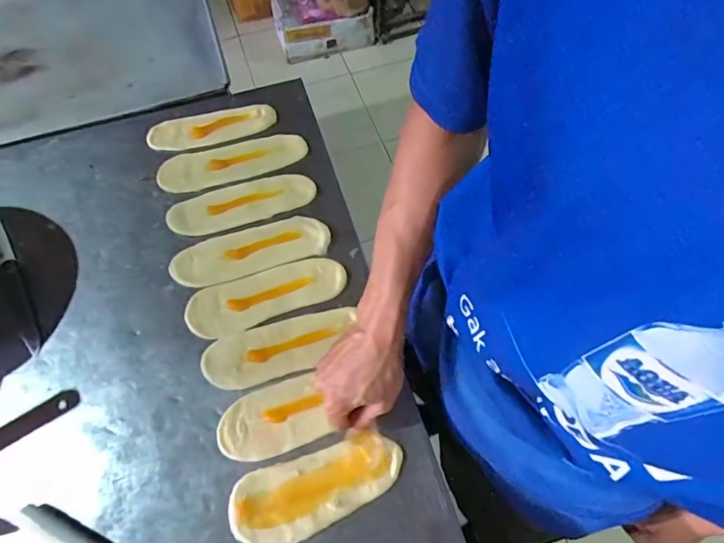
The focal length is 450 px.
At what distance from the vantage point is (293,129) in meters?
0.679

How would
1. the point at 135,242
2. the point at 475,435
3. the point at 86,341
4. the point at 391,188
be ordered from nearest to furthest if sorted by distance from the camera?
the point at 391,188
the point at 475,435
the point at 86,341
the point at 135,242

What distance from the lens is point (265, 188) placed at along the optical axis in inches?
24.88

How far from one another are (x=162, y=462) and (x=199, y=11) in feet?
2.334

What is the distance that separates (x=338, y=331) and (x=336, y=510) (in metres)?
0.189

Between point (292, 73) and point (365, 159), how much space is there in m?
0.603

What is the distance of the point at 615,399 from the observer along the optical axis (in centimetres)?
22.4

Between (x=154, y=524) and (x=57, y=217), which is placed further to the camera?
(x=57, y=217)

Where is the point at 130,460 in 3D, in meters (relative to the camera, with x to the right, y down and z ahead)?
(-0.252, 0.205, 0.493)

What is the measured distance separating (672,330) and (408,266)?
0.243 m

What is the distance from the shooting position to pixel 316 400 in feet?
1.644

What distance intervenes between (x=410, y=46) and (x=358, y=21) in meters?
0.316

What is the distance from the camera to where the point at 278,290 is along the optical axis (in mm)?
570

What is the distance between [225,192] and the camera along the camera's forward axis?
0.631m

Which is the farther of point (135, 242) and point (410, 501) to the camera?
point (135, 242)

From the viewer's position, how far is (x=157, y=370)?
21.02 inches

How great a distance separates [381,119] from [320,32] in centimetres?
46.5

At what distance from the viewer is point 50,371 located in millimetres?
538

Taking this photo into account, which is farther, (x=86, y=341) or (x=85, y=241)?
(x=85, y=241)

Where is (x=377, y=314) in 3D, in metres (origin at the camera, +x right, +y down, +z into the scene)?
(0.014, 0.040, 0.419)

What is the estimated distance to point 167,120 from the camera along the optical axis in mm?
691

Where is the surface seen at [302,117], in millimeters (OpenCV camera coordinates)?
(-91, -235, 691)

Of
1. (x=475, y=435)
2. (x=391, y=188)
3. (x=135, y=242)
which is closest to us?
(x=391, y=188)
